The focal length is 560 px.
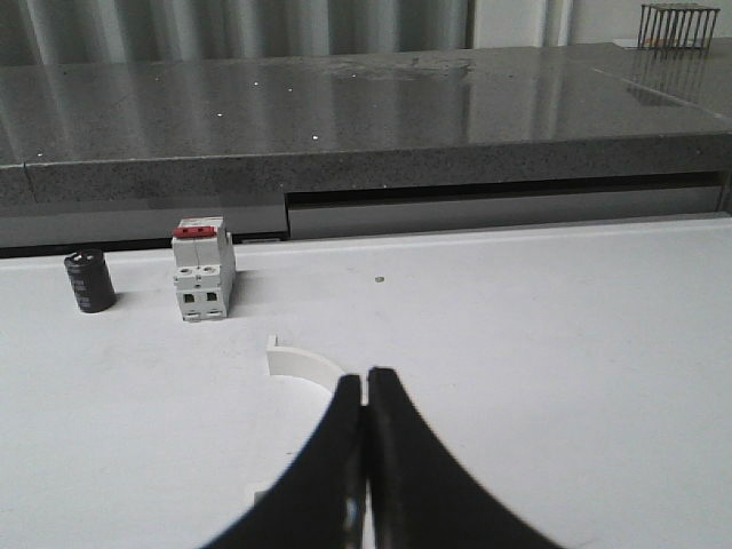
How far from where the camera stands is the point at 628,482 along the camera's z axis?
1.015 feet

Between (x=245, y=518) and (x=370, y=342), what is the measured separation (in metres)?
0.358

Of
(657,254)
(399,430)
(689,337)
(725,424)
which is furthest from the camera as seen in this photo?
(657,254)

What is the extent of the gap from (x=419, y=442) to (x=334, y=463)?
1.4 centimetres

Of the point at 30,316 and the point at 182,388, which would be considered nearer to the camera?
the point at 182,388

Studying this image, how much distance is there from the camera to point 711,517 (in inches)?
11.36

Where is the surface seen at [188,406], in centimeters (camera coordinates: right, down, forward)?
(-11.3, 9.5, 36.9)

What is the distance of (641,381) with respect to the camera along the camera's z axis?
1.246ft

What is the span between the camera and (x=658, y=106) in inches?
25.17

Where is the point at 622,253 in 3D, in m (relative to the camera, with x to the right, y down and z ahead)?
(0.247, -0.008, 0.538)

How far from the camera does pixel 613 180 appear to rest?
59.0cm

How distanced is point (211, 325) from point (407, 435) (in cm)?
38.4

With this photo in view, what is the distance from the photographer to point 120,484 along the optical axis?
315 millimetres

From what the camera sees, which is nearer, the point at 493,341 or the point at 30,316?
the point at 493,341

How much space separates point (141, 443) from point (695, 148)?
0.548 metres

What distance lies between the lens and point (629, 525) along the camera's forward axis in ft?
0.939

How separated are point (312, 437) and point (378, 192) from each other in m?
0.506

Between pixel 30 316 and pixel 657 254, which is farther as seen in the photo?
pixel 657 254

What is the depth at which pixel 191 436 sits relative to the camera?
0.346 meters

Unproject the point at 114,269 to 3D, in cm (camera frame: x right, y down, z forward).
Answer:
(-23.1, 0.8, 53.0)

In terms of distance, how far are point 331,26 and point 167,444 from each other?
81.8 cm

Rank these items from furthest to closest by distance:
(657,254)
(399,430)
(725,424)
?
(657,254) → (725,424) → (399,430)

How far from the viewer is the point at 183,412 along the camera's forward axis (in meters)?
0.365
